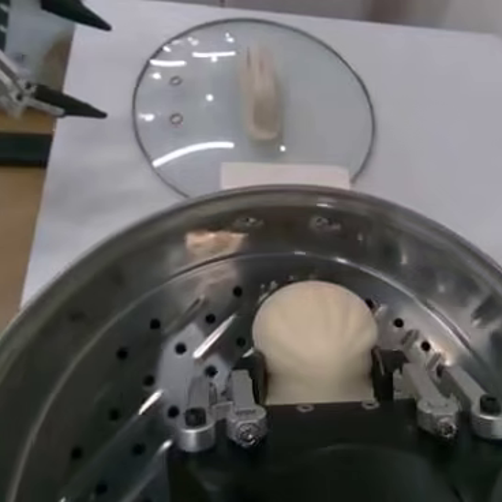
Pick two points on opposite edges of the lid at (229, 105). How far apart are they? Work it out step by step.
True size ≈ 27.6 cm
Endpoints: (133, 117), (365, 89)
Size in the image = √((365 - 133)² + (117 - 89)²) = 234 px
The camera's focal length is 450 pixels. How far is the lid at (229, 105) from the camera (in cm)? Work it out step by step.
Depth = focal length · true size / size in the image = 450 · 27.6 / 234 = 53.1 cm
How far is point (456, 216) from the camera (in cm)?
51.9
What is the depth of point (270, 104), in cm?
45.6
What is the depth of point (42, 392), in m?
0.225
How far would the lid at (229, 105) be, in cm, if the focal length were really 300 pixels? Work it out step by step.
Depth = focal length · true size / size in the image = 300 · 27.6 / 234 = 35.4 cm
